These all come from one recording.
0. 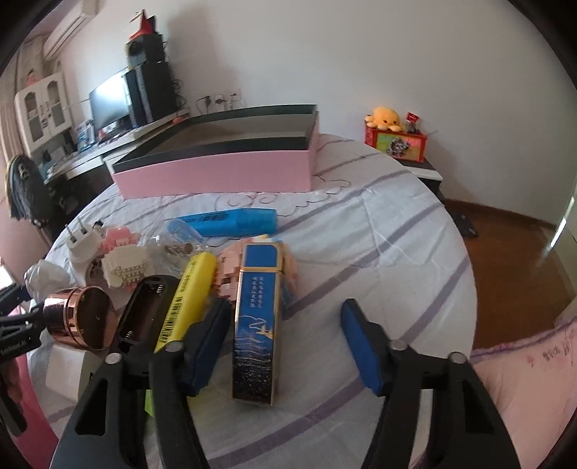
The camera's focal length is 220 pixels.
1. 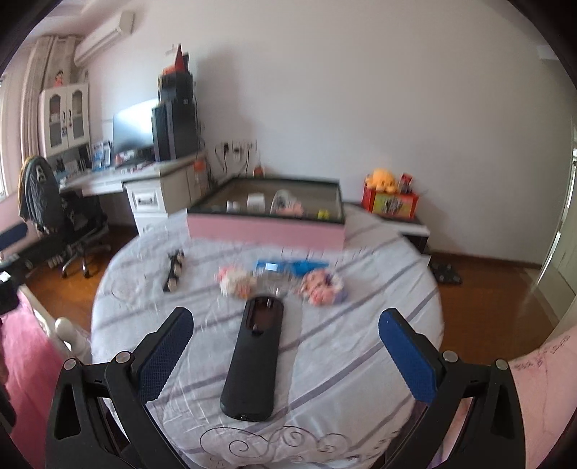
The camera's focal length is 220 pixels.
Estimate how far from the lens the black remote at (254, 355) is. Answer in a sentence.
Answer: It's roughly 7.4 inches from the lens.
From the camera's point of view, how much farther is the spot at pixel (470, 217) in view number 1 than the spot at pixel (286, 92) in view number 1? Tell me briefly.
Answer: Around 7.2 inches, I think.
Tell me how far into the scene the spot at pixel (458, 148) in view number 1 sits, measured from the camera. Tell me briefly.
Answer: Somewhere near 43.4 inches.
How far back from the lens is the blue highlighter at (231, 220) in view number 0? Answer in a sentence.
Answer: The depth is 6.9 inches.
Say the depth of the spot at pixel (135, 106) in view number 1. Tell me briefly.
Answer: Around 43.9 inches.
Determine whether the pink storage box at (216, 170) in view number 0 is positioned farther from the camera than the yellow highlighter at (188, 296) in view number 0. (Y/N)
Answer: Y
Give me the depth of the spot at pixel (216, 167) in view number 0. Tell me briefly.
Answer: Estimated at 8.6 inches.
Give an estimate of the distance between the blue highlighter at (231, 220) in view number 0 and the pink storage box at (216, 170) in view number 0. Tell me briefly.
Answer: 3.2 inches
